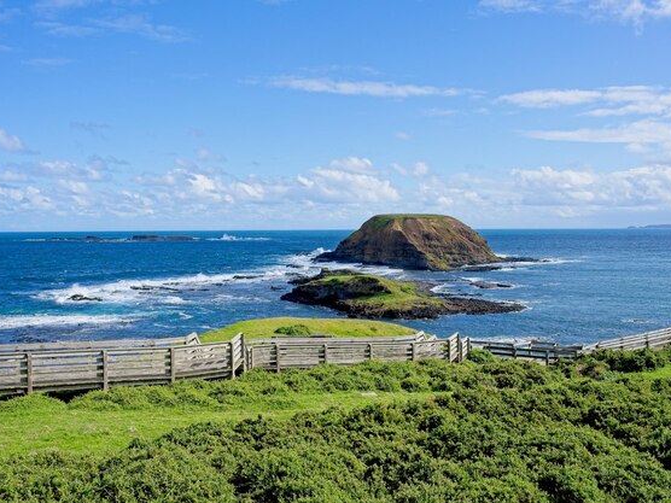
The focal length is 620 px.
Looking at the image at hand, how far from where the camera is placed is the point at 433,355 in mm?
26927

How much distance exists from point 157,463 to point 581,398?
34.0ft

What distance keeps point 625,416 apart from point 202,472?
9.69 metres

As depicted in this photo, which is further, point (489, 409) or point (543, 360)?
point (543, 360)

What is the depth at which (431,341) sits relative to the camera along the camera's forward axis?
87.8ft

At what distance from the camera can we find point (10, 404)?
55.5 ft

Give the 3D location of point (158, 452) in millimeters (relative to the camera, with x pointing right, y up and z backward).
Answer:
(-3384, -3861, -11871)

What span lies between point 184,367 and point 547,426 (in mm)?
11609

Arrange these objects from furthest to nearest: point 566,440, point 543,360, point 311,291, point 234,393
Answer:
point 311,291
point 543,360
point 234,393
point 566,440

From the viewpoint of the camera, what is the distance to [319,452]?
12.1m

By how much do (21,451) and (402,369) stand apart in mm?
13805

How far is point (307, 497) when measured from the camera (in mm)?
10143

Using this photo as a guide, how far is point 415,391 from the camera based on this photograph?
2123 cm

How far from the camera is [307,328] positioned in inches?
1412

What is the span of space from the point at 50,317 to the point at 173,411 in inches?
2121

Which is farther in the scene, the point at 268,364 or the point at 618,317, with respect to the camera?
the point at 618,317

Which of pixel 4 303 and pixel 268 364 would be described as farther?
pixel 4 303

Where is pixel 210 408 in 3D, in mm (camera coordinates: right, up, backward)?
(-3501, -4403, -17380)

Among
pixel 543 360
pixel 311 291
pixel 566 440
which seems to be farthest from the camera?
pixel 311 291

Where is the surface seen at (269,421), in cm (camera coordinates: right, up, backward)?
(-151, -390, -1419)

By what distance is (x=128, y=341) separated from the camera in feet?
70.3

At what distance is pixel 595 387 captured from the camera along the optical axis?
16.7 meters

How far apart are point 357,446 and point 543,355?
73.0 ft
